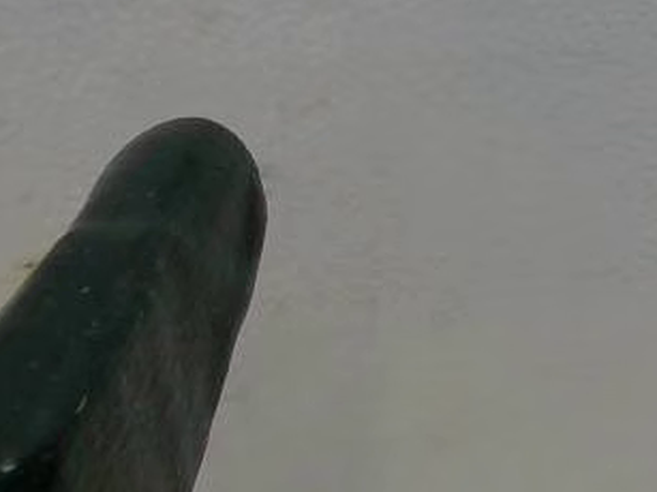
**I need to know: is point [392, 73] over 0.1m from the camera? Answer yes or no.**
yes

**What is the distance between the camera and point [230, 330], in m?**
0.097m

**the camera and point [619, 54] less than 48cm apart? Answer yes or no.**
yes

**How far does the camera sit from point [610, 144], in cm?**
28.2cm

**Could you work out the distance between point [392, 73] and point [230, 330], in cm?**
17.2cm

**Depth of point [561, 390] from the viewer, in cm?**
37.2cm

